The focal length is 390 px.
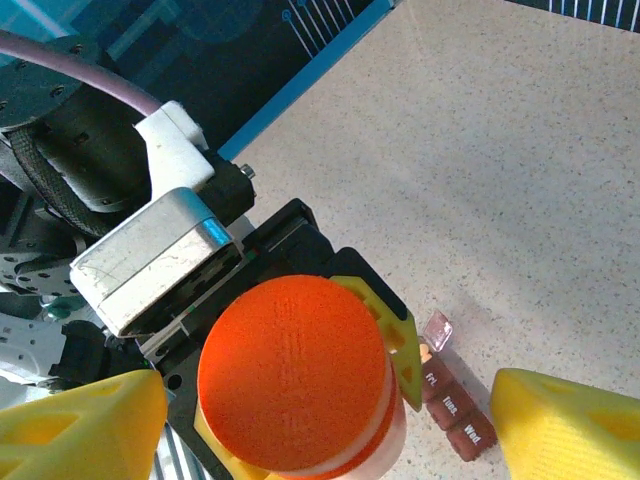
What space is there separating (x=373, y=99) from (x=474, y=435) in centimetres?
48.4

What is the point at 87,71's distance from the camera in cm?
13.4

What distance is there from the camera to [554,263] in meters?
0.386

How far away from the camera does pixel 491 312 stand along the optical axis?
0.394 metres

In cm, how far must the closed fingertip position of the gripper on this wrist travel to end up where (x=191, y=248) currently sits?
6.3

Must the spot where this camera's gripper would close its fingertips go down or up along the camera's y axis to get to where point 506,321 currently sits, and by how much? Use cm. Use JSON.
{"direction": "down", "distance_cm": 4.2}

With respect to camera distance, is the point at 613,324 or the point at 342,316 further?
the point at 613,324

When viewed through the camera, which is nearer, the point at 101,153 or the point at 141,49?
the point at 101,153

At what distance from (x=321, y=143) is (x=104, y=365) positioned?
1.451ft

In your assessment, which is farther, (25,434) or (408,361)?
(408,361)

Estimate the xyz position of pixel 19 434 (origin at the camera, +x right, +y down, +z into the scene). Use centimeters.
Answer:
(-5.3, 3.4, 6.8)

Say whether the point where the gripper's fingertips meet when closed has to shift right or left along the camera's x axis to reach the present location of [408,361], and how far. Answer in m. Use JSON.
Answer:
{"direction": "right", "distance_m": 0.035}

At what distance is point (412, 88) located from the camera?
586 mm

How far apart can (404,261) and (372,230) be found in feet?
0.214

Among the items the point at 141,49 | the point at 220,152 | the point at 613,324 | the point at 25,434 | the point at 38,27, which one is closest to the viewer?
the point at 25,434

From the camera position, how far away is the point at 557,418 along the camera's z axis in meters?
0.069

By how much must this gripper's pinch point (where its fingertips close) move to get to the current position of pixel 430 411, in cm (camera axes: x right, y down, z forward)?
(10.0, 12.0, 26.7)

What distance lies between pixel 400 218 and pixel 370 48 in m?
0.358

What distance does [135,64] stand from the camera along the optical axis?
0.614m

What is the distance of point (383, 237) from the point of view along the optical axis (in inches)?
19.43

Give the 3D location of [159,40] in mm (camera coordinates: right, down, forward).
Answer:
(-255, -320, 610)

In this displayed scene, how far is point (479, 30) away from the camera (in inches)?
22.63

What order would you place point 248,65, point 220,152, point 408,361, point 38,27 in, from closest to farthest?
point 408,361
point 38,27
point 248,65
point 220,152

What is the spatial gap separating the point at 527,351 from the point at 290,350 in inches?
13.79

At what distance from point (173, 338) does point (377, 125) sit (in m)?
0.496

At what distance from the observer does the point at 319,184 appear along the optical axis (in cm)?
58.8

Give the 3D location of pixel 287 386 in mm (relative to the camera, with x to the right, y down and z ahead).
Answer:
(-7, 30, 82)
